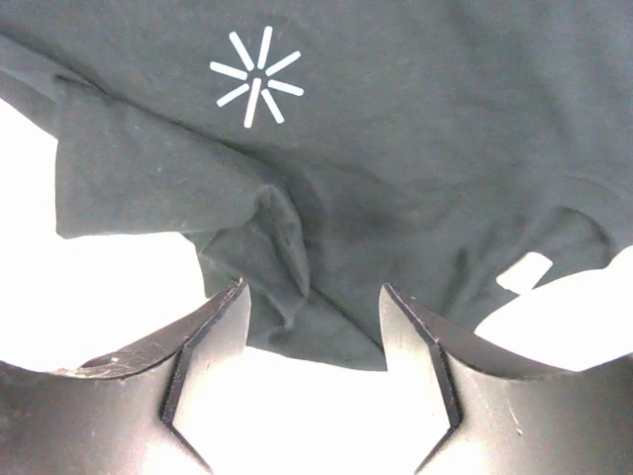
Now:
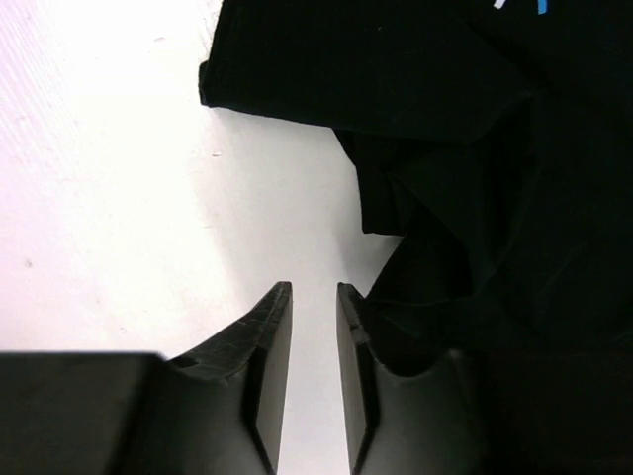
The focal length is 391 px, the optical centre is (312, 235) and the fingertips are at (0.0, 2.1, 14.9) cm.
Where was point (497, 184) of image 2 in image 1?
[280, 243]
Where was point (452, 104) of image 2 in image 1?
[220, 205]
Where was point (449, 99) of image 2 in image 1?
[217, 202]
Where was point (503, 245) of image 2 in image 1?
[299, 284]
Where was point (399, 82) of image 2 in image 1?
[181, 200]
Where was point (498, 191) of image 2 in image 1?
[282, 247]
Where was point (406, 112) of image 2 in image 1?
[191, 218]
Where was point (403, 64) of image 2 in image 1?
[181, 188]
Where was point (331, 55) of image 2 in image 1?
[134, 195]
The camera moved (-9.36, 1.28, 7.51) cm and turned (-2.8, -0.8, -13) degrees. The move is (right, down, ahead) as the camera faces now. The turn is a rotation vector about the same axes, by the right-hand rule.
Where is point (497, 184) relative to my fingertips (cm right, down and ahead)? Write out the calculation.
Same point in image 1: (280, 243)
Lens distortion: small
Without the rotation = (280, 243) rotated by (2.8, 0.8, 13) degrees = (287, 217)
Shift in x = 287 − 497 = -210 px
Pixels from centre = 287 − 312 = -25 px
Depth = (focal length × move right − pixels from centre × move ahead) / shift = (391 × (-9.36) − (-25) × 7.51) / (-210) = (-3659.76 − (-187.75)) / (-210) = -3472.01 / (-210) = 16.5 cm
Right of the camera = (x − centre x) × depth / focal length = (497 − 312) × 16.5 / 391 = 7.8 cm
Down from the camera = (y − centre y) × depth / focal length = (184 − 235) × 16.5 / 391 = -2.2 cm
Offset = (right, down, depth) − fingertips = (7.8, -2.2, 16.5) − (0.0, 2.1, 14.9) = (7.8, -4.3, 1.6) cm
Would the fingertips close on that exact spot? no
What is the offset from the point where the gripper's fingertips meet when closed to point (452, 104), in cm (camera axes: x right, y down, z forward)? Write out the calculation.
Same point in image 1: (220, 205)
Lens distortion: small
Without the rotation = (220, 205) rotated by (2.8, 0.8, 13) degrees = (236, 167)
Shift in x = 236 − 452 = -216 px
Pixels from centre = 236 − 312 = -76 px
Depth = (focal length × move right − pixels from centre × move ahead) / shift = (391 × (-9.36) − (-76) × 7.51) / (-216) = (-3659.76 − (-570.76)) / (-216) = -3089 / (-216) = 14.3 cm
Right of the camera = (x − centre x) × depth / focal length = (452 − 312) × 14.3 / 391 = 5.1 cm
Down from the camera = (y − centre y) × depth / focal length = (104 − 235) × 14.3 / 391 = -4.8 cm
Offset = (right, down, depth) − fingertips = (5.1, -4.8, 14.3) − (0.0, 2.1, 14.9) = (5.1, -6.9, -0.6) cm
Would the fingertips close on that exact spot? no
